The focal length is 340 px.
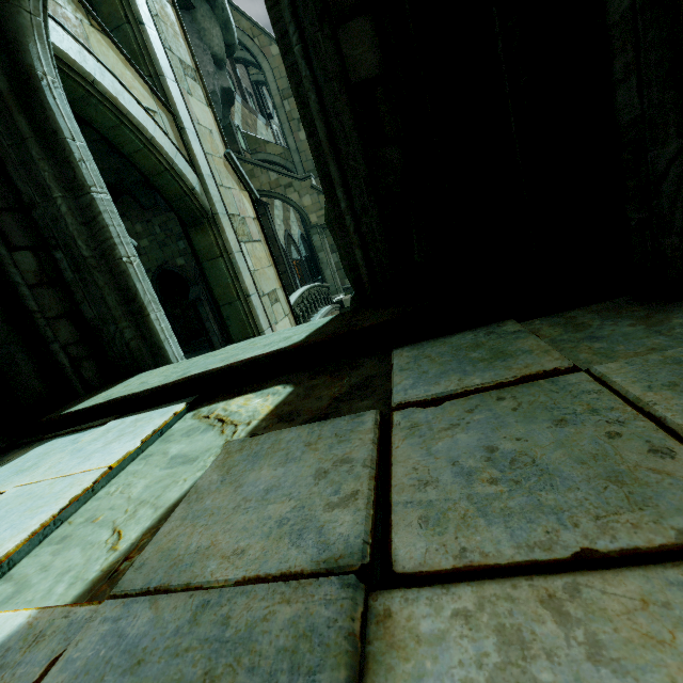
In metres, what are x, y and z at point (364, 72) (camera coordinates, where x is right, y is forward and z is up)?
(0.19, 2.77, 2.18)

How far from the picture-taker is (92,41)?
5020 mm

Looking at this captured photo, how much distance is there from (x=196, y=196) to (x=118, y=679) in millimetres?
7359

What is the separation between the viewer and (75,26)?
4.77 m

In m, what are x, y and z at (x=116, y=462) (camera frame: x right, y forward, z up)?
(-1.33, 2.02, -0.71)

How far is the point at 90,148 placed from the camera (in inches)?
648

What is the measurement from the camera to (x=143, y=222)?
756 inches

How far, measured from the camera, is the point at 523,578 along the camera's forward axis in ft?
2.40

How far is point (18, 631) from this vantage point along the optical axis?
1.01 metres

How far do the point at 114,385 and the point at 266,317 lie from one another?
4.66 m

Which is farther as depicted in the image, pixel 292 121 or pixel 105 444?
pixel 292 121

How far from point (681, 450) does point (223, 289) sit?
749cm

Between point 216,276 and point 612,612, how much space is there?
25.1ft

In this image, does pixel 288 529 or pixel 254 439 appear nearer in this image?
pixel 288 529

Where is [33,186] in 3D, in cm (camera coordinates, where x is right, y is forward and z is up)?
(-310, 344, 156)

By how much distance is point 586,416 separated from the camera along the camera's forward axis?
3.67 feet

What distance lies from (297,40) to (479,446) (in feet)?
11.0

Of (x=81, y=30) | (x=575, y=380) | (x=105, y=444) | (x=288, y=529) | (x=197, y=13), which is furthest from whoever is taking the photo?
(x=197, y=13)

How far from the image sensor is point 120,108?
17.2 feet

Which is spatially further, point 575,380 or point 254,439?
point 254,439

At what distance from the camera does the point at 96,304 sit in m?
3.75

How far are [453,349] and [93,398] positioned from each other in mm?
3346

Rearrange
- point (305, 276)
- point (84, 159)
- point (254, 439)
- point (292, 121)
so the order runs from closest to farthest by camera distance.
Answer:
1. point (254, 439)
2. point (84, 159)
3. point (292, 121)
4. point (305, 276)
